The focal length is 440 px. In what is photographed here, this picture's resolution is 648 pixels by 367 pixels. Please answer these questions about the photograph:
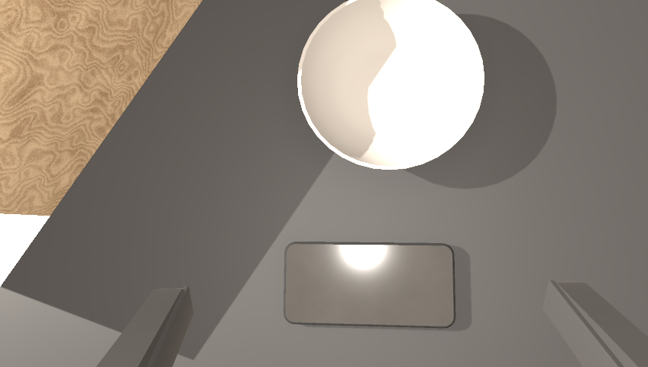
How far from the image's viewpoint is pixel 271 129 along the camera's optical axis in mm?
394

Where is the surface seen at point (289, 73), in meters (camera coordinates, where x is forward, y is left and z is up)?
(0.398, 0.031, 0.100)

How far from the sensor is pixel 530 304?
36.0cm

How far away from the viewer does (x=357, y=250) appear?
36.8 cm

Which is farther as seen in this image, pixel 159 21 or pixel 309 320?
pixel 159 21

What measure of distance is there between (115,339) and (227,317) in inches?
4.05

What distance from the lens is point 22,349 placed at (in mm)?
392

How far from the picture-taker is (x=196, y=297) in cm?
38.4

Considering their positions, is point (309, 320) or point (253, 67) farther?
point (253, 67)

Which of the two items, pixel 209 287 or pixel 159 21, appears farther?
pixel 159 21

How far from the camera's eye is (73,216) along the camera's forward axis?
0.401 metres

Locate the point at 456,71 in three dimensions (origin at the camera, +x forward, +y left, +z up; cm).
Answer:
(37.0, -11.2, 9.5)

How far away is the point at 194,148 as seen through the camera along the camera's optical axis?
0.398 meters

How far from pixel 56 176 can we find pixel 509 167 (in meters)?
0.721

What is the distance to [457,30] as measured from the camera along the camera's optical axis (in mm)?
360

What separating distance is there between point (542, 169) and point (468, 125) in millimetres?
82

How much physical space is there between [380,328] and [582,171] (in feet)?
0.706
